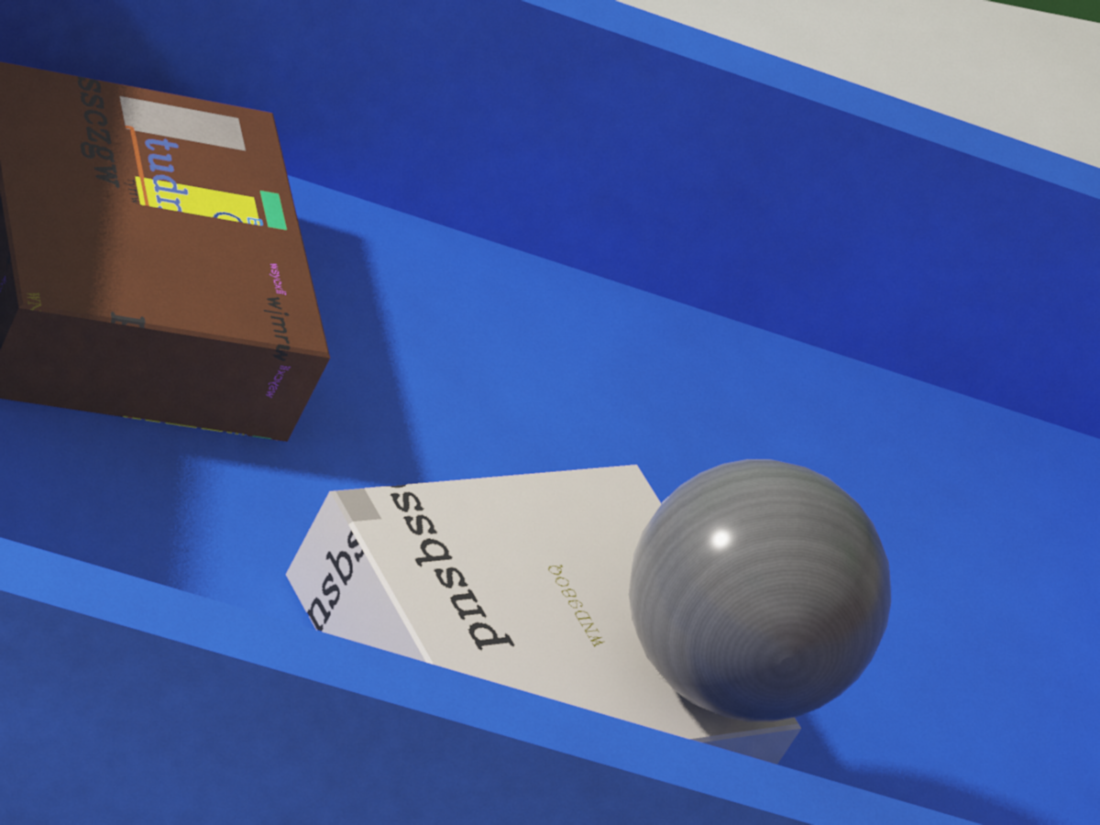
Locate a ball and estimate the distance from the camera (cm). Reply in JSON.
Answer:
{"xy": [760, 590], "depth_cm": 81.4}

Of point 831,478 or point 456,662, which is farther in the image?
point 831,478

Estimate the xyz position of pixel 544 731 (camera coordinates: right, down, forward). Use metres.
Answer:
(-0.001, 0.062, 0.761)

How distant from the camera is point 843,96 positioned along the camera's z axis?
96.8 cm

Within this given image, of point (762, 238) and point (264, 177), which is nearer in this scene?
point (264, 177)

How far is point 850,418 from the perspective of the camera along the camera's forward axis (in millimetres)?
998

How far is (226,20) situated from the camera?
0.944 metres

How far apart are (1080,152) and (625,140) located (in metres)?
0.221

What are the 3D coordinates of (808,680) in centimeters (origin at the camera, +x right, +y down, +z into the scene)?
(5.5, 5.7, 82.2)

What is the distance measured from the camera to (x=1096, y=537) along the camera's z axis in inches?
39.57

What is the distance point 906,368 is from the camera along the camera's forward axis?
1020mm

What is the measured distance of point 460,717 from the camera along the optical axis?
0.754 m

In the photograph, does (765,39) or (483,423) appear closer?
(483,423)

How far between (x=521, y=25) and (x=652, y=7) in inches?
6.47

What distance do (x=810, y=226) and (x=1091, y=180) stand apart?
72mm

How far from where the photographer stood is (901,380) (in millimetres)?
1019

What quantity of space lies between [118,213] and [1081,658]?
265mm

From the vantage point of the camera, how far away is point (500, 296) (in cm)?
97.5
